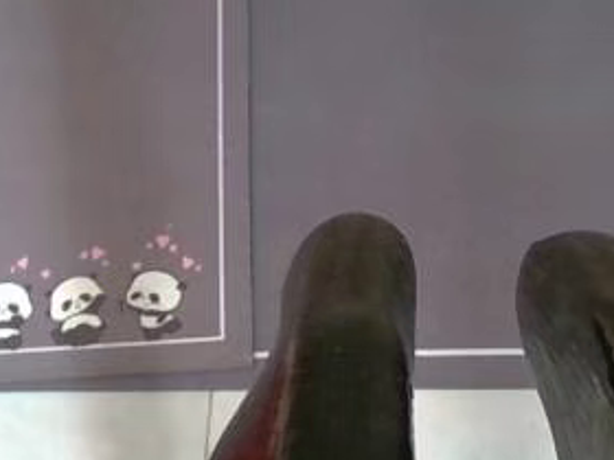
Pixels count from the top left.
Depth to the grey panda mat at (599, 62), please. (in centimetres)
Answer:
65.8 centimetres
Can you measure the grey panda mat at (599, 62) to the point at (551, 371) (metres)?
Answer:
0.619 metres
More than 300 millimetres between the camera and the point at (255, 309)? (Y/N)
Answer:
Y
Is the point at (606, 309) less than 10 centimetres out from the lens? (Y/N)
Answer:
Y
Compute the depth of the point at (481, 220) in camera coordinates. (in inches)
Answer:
26.0 inches
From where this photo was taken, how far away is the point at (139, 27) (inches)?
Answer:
30.2 inches
